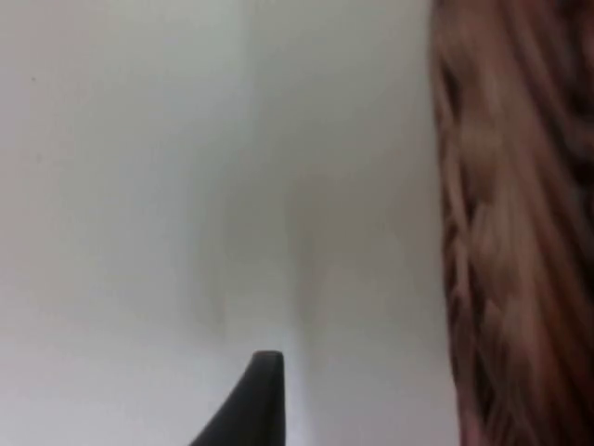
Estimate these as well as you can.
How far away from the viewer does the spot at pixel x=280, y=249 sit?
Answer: 5.8 in.
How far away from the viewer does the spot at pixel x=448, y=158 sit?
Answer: 5.9 in.
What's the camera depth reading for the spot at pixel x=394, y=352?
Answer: 6.3 in.
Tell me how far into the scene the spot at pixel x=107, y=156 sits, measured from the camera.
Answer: 5.2 in.
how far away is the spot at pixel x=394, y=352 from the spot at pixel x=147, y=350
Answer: 2.6 in.
